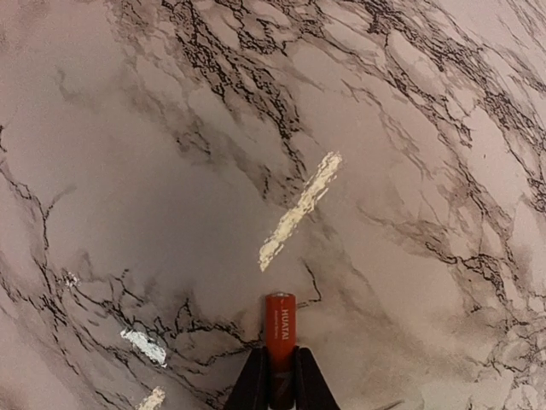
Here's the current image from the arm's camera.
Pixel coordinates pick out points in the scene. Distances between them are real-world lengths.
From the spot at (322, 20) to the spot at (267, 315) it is 128 millimeters.
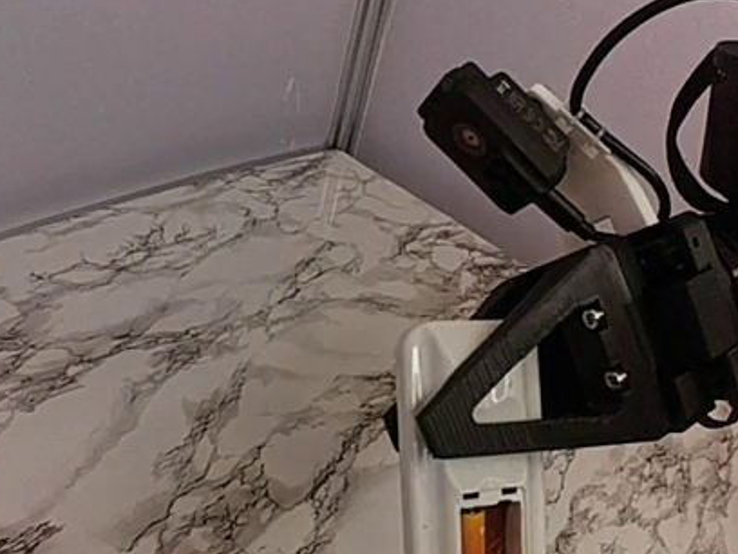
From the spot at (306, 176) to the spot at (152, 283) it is 289 millimeters.
